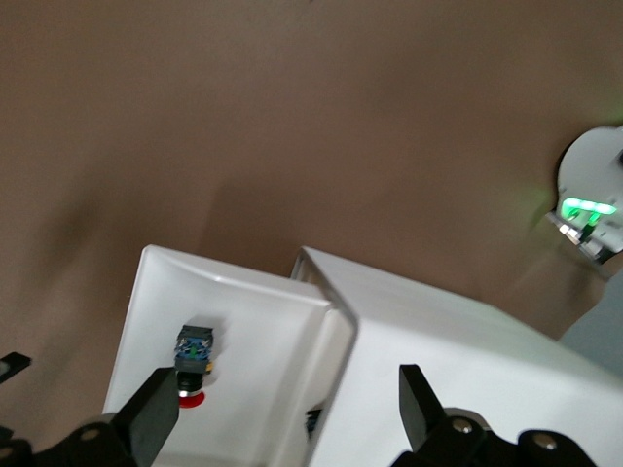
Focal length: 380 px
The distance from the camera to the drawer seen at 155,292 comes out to 38 cm.
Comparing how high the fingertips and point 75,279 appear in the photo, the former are lower.
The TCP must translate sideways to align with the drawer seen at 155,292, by 15 cm left.
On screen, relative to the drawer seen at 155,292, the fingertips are lower.
